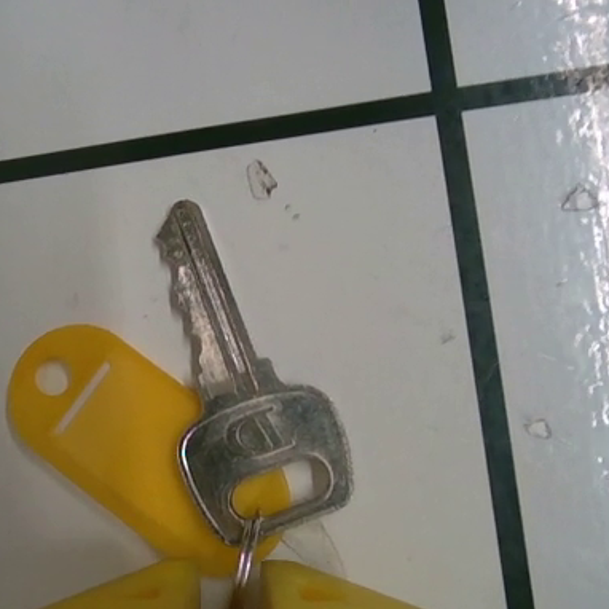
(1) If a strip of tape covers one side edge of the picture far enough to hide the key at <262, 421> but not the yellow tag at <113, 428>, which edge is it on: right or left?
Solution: Right.
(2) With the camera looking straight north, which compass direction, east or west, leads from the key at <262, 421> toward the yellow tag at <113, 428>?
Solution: West.
